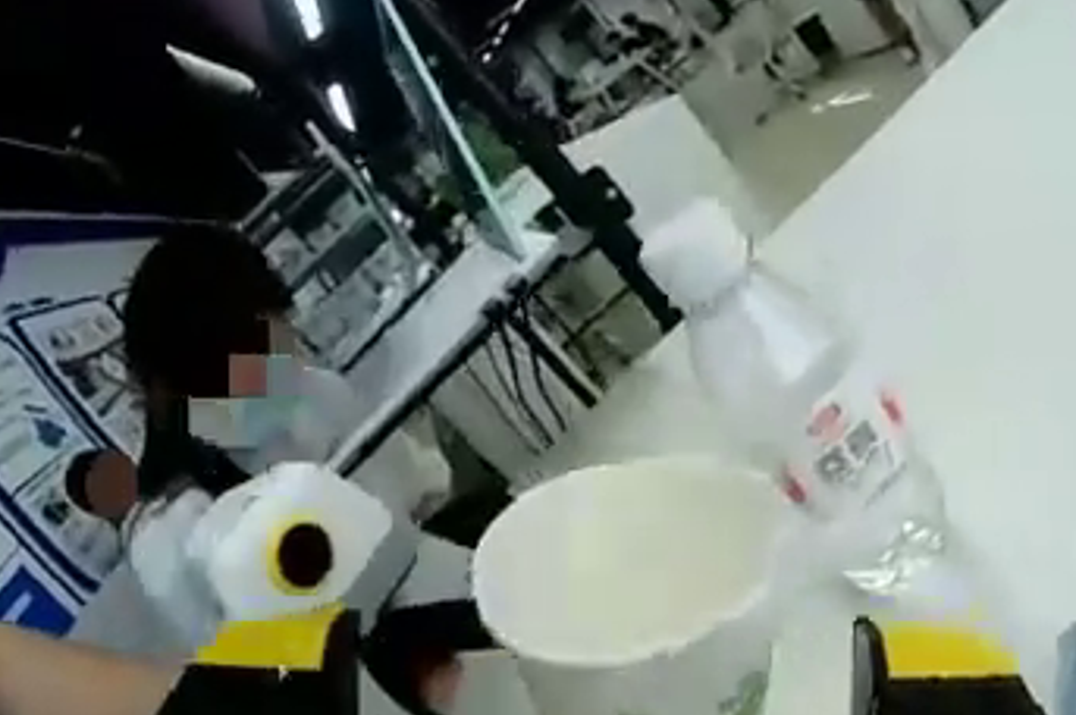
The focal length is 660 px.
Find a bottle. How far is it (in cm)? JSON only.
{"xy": [779, 368], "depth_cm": 20.3}
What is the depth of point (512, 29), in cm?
458.4
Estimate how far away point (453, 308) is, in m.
0.576
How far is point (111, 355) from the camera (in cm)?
254.2
